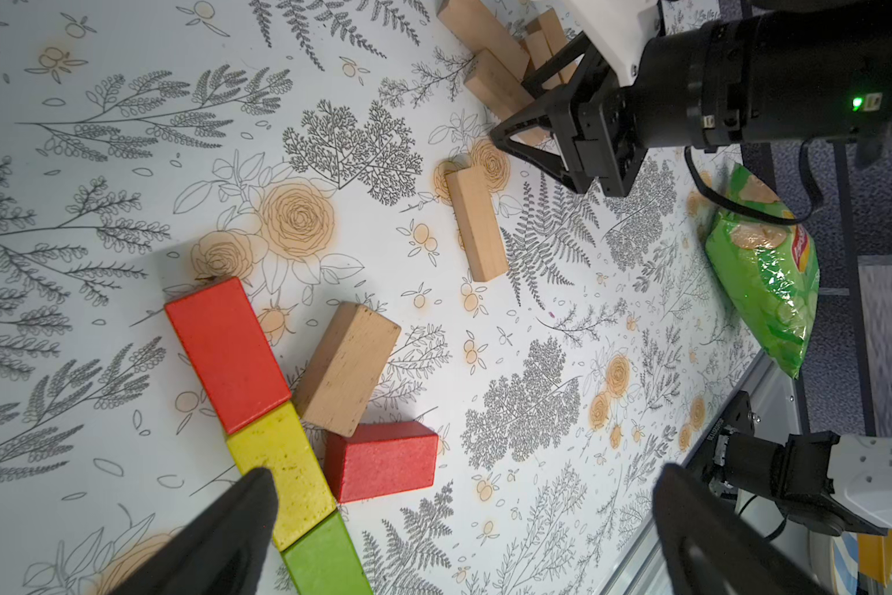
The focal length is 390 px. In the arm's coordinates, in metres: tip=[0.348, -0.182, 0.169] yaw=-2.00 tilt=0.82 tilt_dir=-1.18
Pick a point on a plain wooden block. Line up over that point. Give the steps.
Plain wooden block: pixel (347, 363)
Going straight down, the gripper lands at: (316, 394)
Offset right in the image ≈ 0.016 m
Offset up in the image ≈ 0.013 m
Image right, in the arm's axes = (cos(yaw), sin(yaw)) = (cos(-2.00), sin(-2.00)) = (-0.416, -0.909)
Image up, in the arm's axes = (-sin(yaw), cos(yaw)) = (0.909, -0.416)
Move = offset right * image right + offset up * image up = 0.016 * (-0.416, -0.909) + 0.013 * (0.909, -0.416) = (0.005, -0.020) m
Target = tip + move = (0.348, -0.182) + (0.005, -0.020) = (0.353, -0.202) m
Length of the move = sqrt(0.005^2 + (-0.020)^2) = 0.021 m
Lined up to begin with (within 0.02 m)? 0.021 >= 0.02, so no
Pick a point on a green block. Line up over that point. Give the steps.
Green block: pixel (324, 565)
Going straight down, the gripper lands at: (316, 394)
Offset right in the image ≈ 0.007 m
Offset up in the image ≈ -0.078 m
Image right, in the arm's axes = (cos(yaw), sin(yaw)) = (cos(-2.00), sin(-2.00)) = (-0.416, -0.909)
Image up, in the arm's axes = (-sin(yaw), cos(yaw)) = (0.909, -0.416)
Move = offset right * image right + offset up * image up = 0.007 * (-0.416, -0.909) + (-0.078) * (0.909, -0.416) = (-0.074, 0.026) m
Target = tip + move = (0.348, -0.182) + (-0.074, 0.026) = (0.274, -0.156) m
Length of the move = sqrt((-0.074)^2 + 0.026^2) = 0.078 m
Lined up to begin with (within 0.02 m)? 0.078 >= 0.02, so no
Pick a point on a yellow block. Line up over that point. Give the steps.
Yellow block: pixel (270, 442)
Going straight down, the gripper lands at: (316, 394)
Offset right in the image ≈ -0.019 m
Offset up in the image ≈ -0.018 m
Image right, in the arm's axes = (cos(yaw), sin(yaw)) = (cos(-2.00), sin(-2.00)) = (-0.416, -0.909)
Image up, in the arm's axes = (-sin(yaw), cos(yaw)) = (0.909, -0.416)
Move = offset right * image right + offset up * image up = -0.019 * (-0.416, -0.909) + (-0.018) * (0.909, -0.416) = (-0.008, 0.025) m
Target = tip + move = (0.348, -0.182) + (-0.008, 0.025) = (0.340, -0.157) m
Length of the move = sqrt((-0.008)^2 + 0.025^2) = 0.026 m
Lined up to begin with (within 0.02 m)? 0.026 >= 0.02, so no
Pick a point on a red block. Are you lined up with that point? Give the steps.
Red block: pixel (224, 341)
Going straight down, the gripper lands at: (316, 394)
Offset right in the image ≈ -0.040 m
Offset up in the image ≈ 0.027 m
Image right, in the arm's axes = (cos(yaw), sin(yaw)) = (cos(-2.00), sin(-2.00)) = (-0.416, -0.909)
Image up, in the arm's axes = (-sin(yaw), cos(yaw)) = (0.909, -0.416)
Move = offset right * image right + offset up * image up = -0.040 * (-0.416, -0.909) + 0.027 * (0.909, -0.416) = (0.041, 0.025) m
Target = tip + move = (0.348, -0.182) + (0.041, 0.025) = (0.389, -0.157) m
Length of the move = sqrt(0.041^2 + 0.025^2) = 0.048 m
Lined up (within 0.02 m)? 0.048 >= 0.02, so no
